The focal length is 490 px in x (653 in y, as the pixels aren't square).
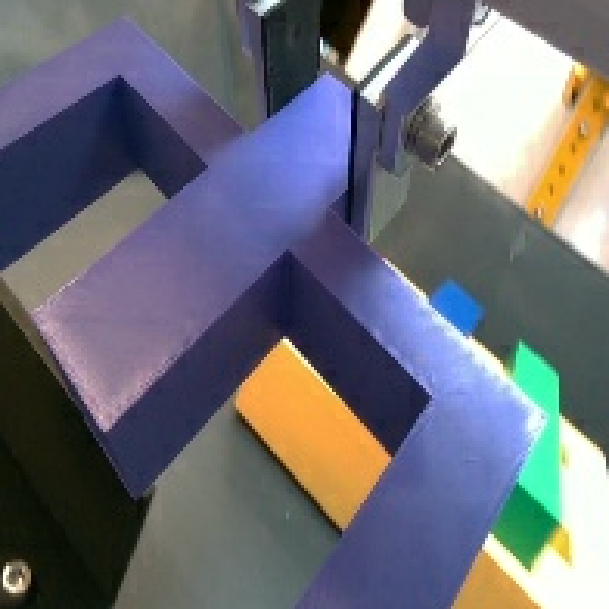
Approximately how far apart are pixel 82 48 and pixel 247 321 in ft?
0.293

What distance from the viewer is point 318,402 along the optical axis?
0.279 meters

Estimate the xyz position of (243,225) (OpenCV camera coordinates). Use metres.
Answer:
(-0.015, -0.015, 0.120)

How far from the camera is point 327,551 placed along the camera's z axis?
272 millimetres

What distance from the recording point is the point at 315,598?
85mm

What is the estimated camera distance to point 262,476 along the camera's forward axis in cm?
28.5

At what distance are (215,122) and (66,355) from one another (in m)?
0.063

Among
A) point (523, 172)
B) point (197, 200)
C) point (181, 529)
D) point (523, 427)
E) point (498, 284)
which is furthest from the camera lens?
point (523, 172)

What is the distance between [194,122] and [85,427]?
0.102 meters

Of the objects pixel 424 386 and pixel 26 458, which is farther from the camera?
pixel 26 458

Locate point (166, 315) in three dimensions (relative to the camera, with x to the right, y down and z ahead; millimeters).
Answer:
(-31, 2, 108)

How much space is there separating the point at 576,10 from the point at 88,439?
0.182 m

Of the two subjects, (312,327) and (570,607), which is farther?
(570,607)

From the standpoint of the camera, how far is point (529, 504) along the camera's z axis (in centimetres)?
24.7

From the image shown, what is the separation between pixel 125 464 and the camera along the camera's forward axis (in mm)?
106

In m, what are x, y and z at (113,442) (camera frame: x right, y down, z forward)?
(-0.039, 0.021, 0.100)

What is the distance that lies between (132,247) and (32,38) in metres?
0.363

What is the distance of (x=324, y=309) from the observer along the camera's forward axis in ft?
0.388

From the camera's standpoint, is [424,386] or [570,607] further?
[570,607]

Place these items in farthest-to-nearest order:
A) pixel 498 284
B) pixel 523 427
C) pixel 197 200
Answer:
pixel 498 284 > pixel 197 200 > pixel 523 427

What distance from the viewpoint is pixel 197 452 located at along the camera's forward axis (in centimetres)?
27.3

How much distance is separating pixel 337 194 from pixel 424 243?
0.441 m

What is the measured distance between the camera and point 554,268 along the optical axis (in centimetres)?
50.1
